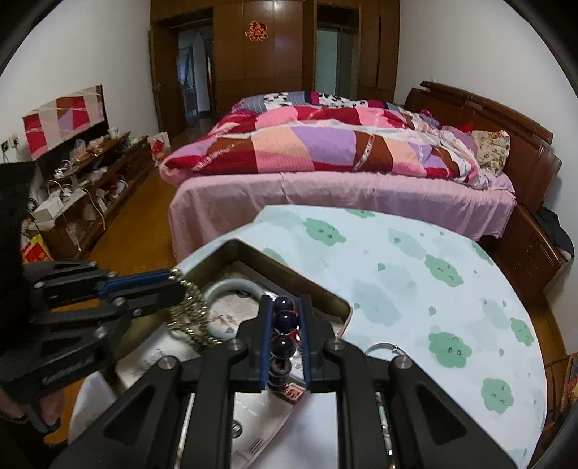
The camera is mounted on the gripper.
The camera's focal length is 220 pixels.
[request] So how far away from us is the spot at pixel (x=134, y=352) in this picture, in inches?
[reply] Around 6.5 in
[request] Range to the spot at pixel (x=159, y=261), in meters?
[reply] Around 1.112 m
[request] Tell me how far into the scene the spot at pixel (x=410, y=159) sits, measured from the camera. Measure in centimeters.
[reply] Around 81.1 cm
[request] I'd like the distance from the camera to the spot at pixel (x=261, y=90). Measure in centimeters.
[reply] Around 249.0 cm
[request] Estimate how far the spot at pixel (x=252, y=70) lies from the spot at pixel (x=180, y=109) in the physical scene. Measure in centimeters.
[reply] Around 152.5 cm
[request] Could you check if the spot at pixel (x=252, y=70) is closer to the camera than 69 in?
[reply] No
